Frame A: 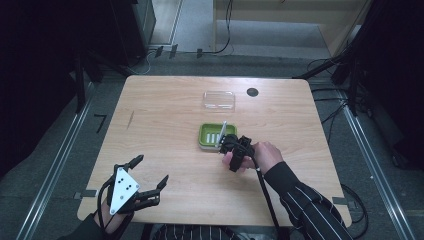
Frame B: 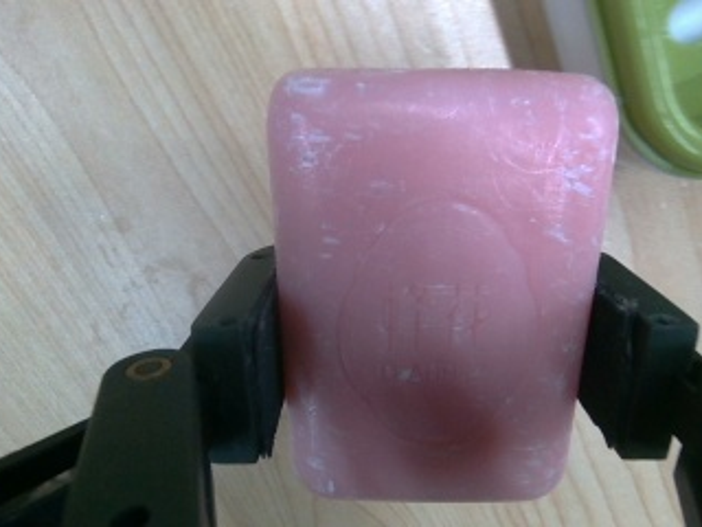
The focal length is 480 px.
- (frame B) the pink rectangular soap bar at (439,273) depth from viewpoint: 6.2 cm
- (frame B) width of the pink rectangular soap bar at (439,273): 4.3 cm
